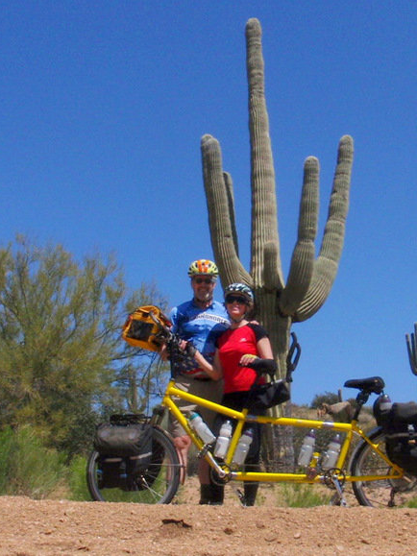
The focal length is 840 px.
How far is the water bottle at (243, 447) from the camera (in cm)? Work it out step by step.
Edge pixels: (250, 428), (236, 465)
True span ≈ 29.2 cm
Span in the image = √((250 - 236)² + (465 - 428)²) = 40 px
Depth = focal length · true span / span in the image = 840 · 29.2 / 40 = 613.2 cm
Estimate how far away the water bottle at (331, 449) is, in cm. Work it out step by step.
Edge pixels: (338, 434), (326, 470)
True span ≈ 28.4 cm
Span in the image = √((338 - 326)² + (470 - 434)²) = 38 px
Depth = focal length · true span / span in the image = 840 · 28.4 / 38 = 627.8 cm
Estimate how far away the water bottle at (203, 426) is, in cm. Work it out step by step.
Edge pixels: (189, 413), (213, 443)
True span ≈ 27.8 cm
Span in the image = √((213 - 189)² + (443 - 413)²) = 38 px
Depth = focal length · true span / span in the image = 840 · 27.8 / 38 = 614.5 cm
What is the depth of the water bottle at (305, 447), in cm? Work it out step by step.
Edge pixels: (313, 430), (301, 468)
True span ≈ 29.5 cm
Span in the image = √((313 - 301)² + (468 - 430)²) = 40 px
Depth = focal length · true span / span in the image = 840 · 29.5 / 40 = 619.5 cm
